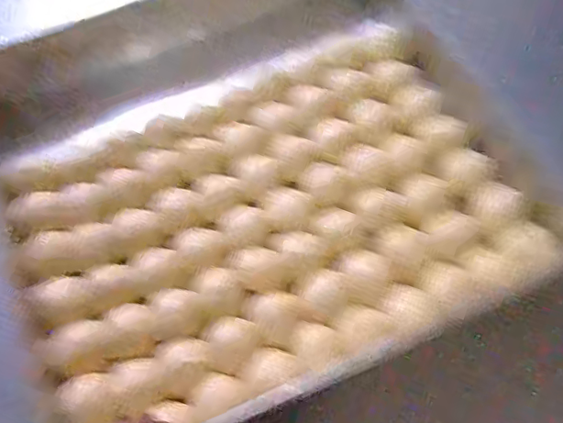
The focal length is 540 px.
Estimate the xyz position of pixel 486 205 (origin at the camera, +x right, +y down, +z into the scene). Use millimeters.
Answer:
(173, -5, 447)

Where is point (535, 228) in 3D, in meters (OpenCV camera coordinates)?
(0.205, 0.013, 0.424)

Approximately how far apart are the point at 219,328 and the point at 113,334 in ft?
0.269

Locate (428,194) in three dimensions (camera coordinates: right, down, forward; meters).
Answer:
(0.128, -0.015, 0.465)

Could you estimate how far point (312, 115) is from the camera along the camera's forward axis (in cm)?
50.4

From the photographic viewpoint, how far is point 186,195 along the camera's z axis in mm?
478

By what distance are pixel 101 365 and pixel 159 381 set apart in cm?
4.5

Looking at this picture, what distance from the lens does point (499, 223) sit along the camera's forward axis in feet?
1.428

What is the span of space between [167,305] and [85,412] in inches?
3.85

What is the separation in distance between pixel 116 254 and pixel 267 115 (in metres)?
0.181

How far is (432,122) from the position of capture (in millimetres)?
499

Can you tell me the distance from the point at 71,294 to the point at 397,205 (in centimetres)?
28.1

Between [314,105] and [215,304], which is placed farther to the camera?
[314,105]

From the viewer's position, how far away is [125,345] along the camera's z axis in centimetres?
41.3

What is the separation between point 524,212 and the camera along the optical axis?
43.5 centimetres

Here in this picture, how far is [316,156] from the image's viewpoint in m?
0.489

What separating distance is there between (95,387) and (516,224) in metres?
0.353

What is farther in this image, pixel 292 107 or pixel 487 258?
pixel 292 107

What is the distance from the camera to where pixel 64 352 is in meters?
0.417

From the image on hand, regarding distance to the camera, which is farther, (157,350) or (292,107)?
(292,107)

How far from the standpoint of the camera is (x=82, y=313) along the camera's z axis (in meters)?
0.433
